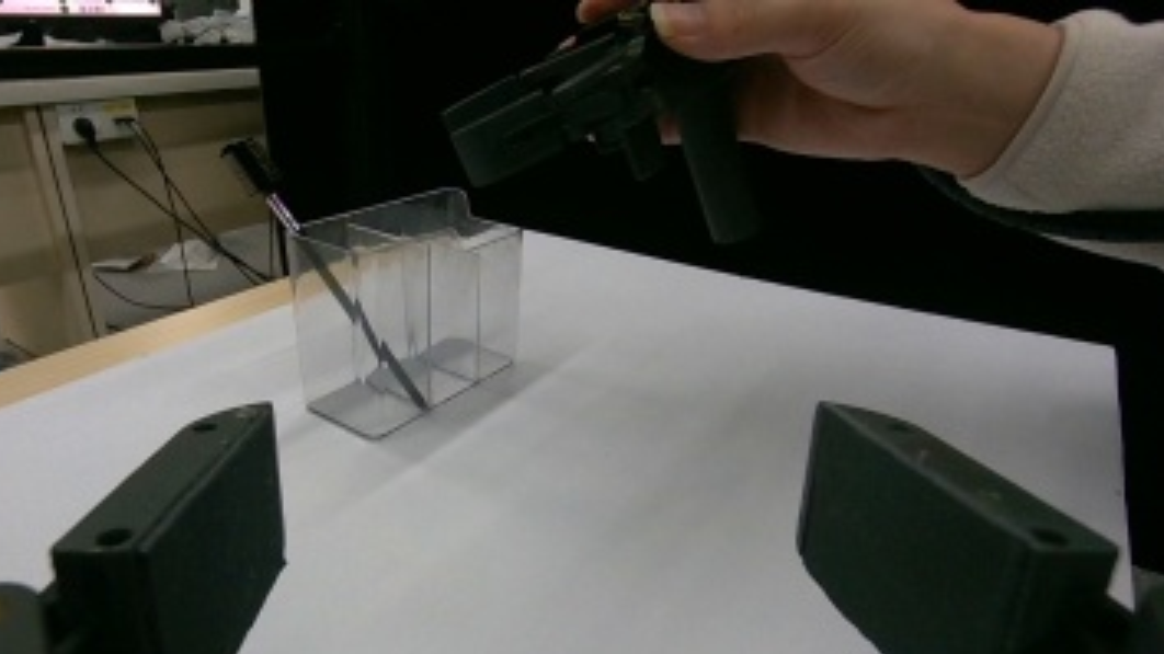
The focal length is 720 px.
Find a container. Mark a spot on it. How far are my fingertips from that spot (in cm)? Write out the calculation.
Where the fingertips would meet: pixel (547, 442), depth ≈ 11.4 cm
Container: pixel (406, 313), depth ≈ 35.8 cm
Forward = object depth − fingertip depth = 35.8 − 11.4 = 24.4 cm
Right of the fingertips ≈ -5.0 cm
Down from the fingertips ≈ -4.8 cm
Distance = √(forward² + right² + down²) = √(24.4² + (-5.0)² + (-4.8)²) = 25.4 cm
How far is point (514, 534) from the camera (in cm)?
30.9
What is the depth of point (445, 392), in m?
0.408
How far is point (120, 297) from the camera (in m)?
1.837
